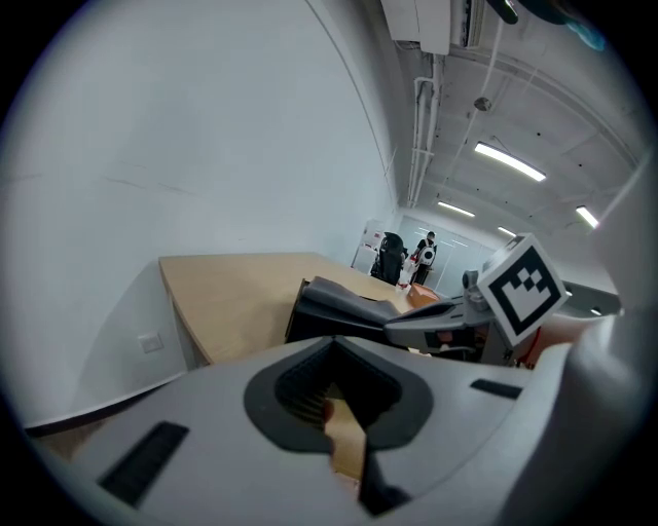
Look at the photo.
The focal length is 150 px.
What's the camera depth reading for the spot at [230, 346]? about 0.216 m
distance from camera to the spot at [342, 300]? about 0.337 m
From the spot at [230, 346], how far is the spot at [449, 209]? about 6.002 m
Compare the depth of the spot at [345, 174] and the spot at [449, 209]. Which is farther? the spot at [449, 209]
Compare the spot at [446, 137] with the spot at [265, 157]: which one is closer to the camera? the spot at [265, 157]
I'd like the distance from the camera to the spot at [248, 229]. about 0.649 m
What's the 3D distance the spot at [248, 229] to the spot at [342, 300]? about 0.559 m
